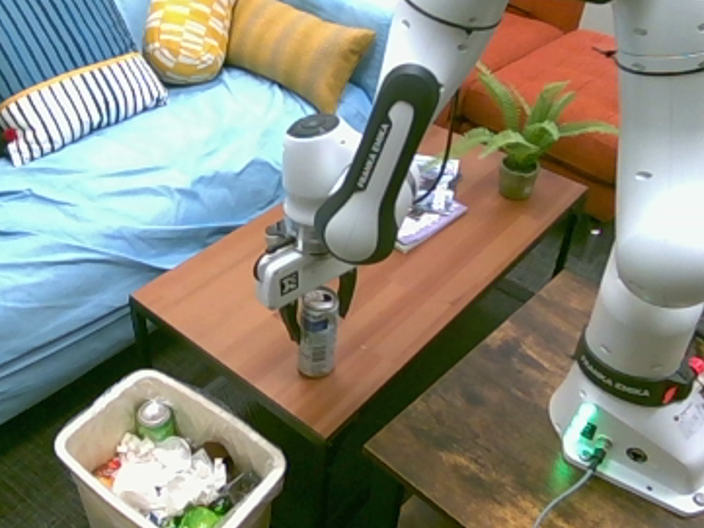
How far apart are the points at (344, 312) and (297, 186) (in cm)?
27.9
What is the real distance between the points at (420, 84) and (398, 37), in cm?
6.0
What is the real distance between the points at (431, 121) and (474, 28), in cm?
10.4
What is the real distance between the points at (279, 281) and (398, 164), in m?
0.280
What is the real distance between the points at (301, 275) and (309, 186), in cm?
14.9
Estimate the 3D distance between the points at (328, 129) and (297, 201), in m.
0.107
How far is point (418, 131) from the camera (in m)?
0.818
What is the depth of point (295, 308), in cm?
109.8
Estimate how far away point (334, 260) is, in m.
1.091
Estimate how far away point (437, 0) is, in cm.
77.5
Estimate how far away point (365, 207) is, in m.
0.871
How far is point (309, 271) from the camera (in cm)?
106.9
